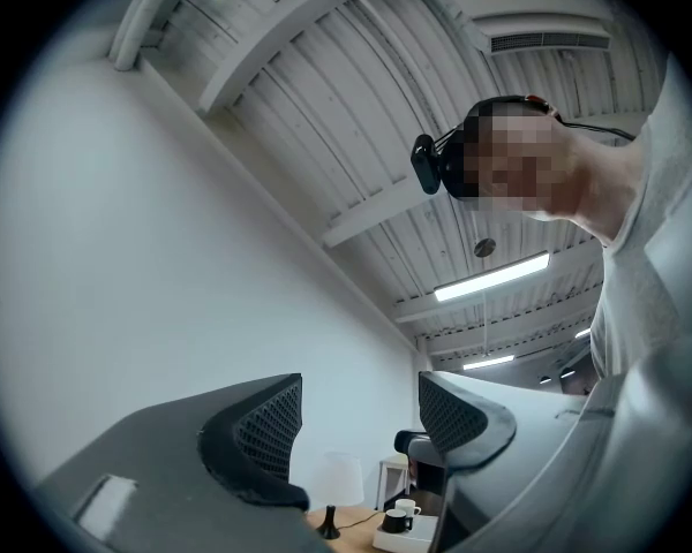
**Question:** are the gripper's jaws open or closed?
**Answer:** they're open, with a clear gap between them.

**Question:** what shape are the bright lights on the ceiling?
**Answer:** long thin rectangles

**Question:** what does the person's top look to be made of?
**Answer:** soft fabric

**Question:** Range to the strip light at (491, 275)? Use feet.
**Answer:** The strip light at (491, 275) is at a depth of 4.1 ft.

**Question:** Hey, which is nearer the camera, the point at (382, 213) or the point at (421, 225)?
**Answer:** Between the point at (382, 213) and the point at (421, 225), the one that comes first in depth is the point at (382, 213).

